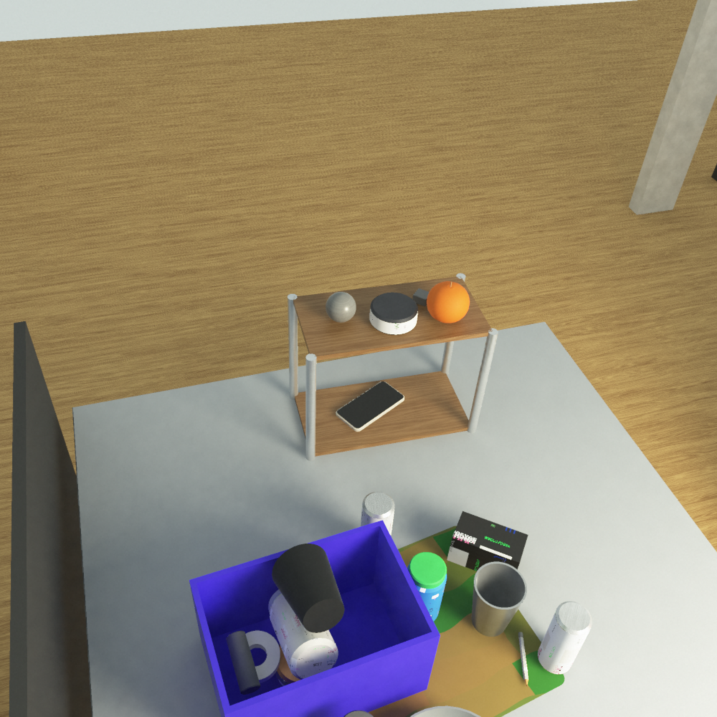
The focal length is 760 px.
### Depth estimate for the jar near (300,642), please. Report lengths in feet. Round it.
3 ft.

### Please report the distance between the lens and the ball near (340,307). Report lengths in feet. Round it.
4 ft.

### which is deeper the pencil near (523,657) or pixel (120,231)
Pixel (120,231).

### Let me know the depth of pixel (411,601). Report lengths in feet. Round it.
4 ft.

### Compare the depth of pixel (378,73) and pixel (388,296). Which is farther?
Pixel (378,73).

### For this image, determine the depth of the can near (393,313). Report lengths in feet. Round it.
4 ft.

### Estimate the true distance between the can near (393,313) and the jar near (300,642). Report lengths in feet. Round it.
2 ft.

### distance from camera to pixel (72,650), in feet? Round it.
4 ft.

